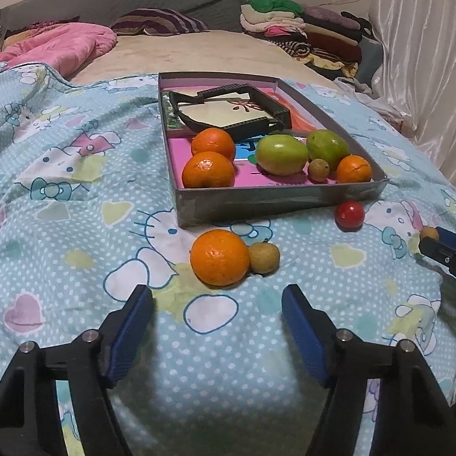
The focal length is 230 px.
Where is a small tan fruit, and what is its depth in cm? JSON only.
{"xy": [264, 257], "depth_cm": 15.3}
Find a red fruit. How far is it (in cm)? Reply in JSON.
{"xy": [350, 214], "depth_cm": 18.7}
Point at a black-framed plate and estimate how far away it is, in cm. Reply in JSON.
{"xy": [228, 112], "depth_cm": 28.1}
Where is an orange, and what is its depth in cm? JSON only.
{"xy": [220, 257], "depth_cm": 13.9}
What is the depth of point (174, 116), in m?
0.259
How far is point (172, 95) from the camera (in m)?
0.258
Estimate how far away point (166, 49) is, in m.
0.642
